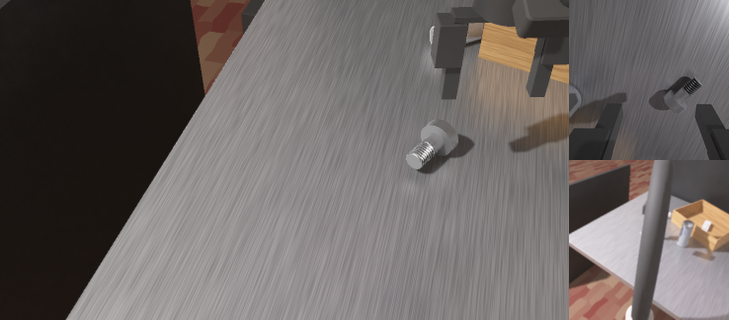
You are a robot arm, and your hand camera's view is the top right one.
**Question:** Camera distance of the spot at (658, 99)? Use inches. Reply in plain English.
**Answer:** The depth of the spot at (658, 99) is 10.4 inches.

**Question:** Camera-to-spot at (651, 115) range? Use inches. Reply in plain English.
**Answer:** The depth of the spot at (651, 115) is 10.9 inches.

**Question:** How far off is the bolt at (681, 96) from whoever took this picture? Use inches. Reply in plain English.
**Answer:** The z-distance from the camera to the bolt at (681, 96) is 9.0 inches.

**Question:** What's the depth to the spot at (709, 44)? Use inches. Reply in plain English.
**Answer:** The spot at (709, 44) has a depth from the camera of 8.9 inches.

**Question:** How far does the camera sit from the spot at (681, 74)? Use inches. Reply in plain English.
**Answer:** The estimated depth of the spot at (681, 74) from the camera is 9.7 inches.

**Question:** Depth reading at the spot at (618, 147)? Use inches. Reply in plain English.
**Answer:** Looking through the camera, the spot at (618, 147) is about 12.2 inches away.

